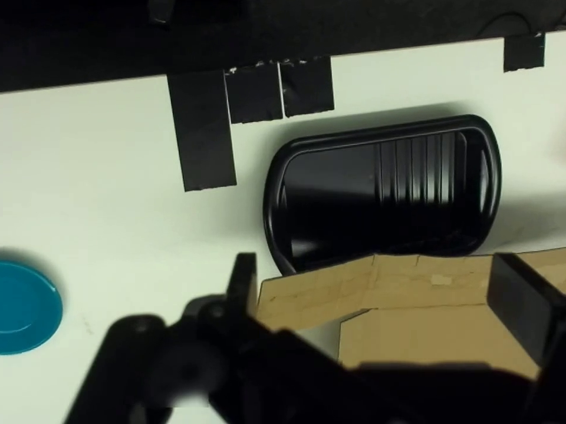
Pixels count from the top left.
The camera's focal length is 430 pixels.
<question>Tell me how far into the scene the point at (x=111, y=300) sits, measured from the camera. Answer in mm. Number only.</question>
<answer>432</answer>
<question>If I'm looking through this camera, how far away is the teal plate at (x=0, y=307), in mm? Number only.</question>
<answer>404</answer>
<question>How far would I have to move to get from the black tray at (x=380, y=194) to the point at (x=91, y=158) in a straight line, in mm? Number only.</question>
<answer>288</answer>
